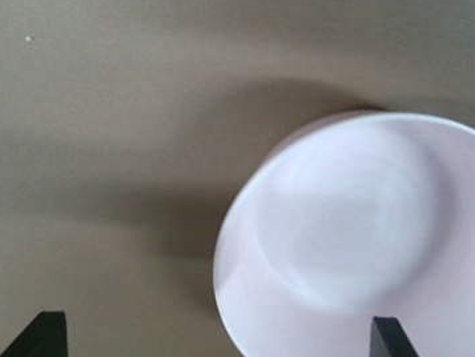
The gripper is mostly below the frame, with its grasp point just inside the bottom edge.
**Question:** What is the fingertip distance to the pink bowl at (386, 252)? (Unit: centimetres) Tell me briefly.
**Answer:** It's 9.5cm.

